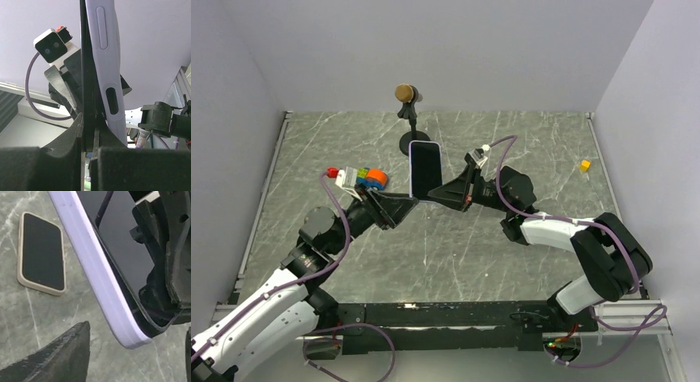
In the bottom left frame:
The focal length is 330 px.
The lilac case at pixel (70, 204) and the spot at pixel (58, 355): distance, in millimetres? The distance is about 68 millimetres.
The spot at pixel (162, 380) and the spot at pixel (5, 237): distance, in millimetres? The distance is about 342 millimetres.
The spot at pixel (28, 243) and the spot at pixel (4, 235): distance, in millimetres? The distance is about 36 millimetres.
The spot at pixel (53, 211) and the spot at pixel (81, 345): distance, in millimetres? The distance is about 550 millimetres.
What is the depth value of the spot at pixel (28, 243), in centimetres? Around 54.5 centimetres.
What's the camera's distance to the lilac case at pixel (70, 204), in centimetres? Approximately 14.5 centimetres.
